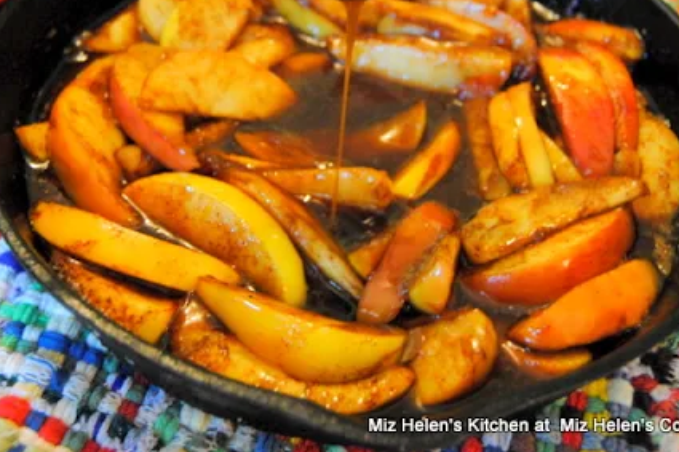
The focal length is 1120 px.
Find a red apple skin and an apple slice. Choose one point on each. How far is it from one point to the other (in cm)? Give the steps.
Red apple skin: at (558, 261), depth ≈ 39.6 cm
Apple slice: at (275, 379), depth ≈ 36.2 cm
Difference across the image ≈ 10.5 cm
Depth difference = 39.6 - 36.2 = 3.4 cm
Distance = √(difference across the image² + depth difference²) = √(10.5² + 3.4²) = 11.0 cm
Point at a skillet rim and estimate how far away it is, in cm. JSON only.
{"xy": [312, 412], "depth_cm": 33.0}
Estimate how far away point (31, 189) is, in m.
0.43
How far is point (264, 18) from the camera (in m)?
0.52
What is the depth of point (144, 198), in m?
0.42
